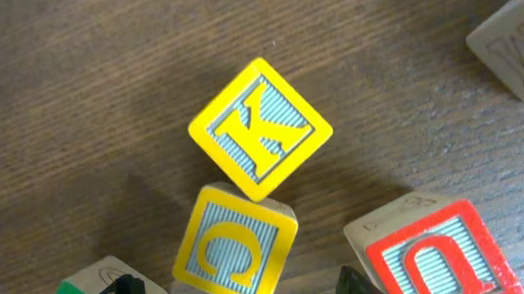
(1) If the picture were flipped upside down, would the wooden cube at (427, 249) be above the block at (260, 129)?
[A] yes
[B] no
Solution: [A]
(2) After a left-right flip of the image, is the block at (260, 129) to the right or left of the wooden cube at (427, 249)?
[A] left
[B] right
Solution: [B]
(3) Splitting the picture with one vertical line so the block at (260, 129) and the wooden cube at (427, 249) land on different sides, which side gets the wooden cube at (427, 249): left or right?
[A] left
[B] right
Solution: [B]
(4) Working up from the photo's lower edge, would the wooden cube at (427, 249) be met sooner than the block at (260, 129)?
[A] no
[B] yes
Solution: [B]
